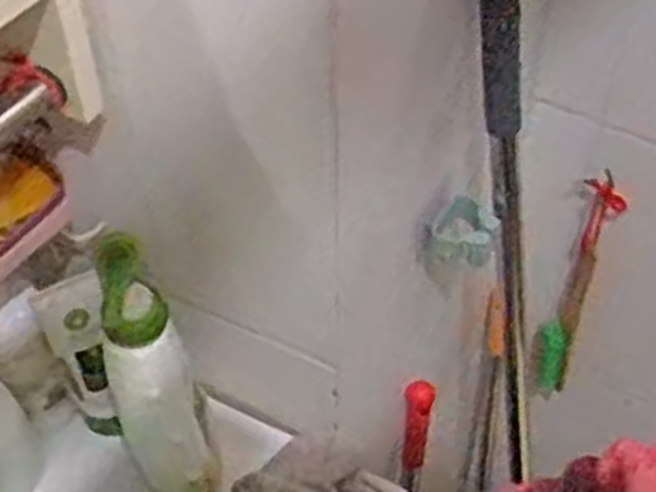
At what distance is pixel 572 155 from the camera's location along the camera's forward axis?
847 mm

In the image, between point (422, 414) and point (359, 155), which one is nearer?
point (359, 155)

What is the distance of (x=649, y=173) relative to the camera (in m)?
0.827

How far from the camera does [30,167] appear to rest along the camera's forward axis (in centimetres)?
64.4

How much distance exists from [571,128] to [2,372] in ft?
1.571

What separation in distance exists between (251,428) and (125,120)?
241mm

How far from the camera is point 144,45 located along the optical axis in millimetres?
576

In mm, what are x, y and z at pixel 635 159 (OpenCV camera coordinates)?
(257, -73, 821)

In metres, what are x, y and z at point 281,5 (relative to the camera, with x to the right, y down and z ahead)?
(-0.022, -0.119, 0.505)

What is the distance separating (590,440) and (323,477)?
1.701 ft

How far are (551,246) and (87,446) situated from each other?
45.7cm

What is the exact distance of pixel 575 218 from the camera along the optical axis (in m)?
0.903

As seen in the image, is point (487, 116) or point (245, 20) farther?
point (487, 116)

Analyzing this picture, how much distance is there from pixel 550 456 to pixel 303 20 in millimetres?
748

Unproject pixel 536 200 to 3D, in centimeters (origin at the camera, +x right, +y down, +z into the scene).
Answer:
(19.2, -4.2, 91.1)

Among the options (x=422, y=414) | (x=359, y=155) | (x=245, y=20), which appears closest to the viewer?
(x=245, y=20)

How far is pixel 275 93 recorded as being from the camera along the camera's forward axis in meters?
0.571

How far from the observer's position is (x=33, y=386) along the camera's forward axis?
696 millimetres

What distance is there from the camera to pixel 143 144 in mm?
664

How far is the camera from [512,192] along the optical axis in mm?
730

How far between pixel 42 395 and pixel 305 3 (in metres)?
0.353

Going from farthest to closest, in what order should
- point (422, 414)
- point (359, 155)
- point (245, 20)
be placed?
point (422, 414)
point (359, 155)
point (245, 20)
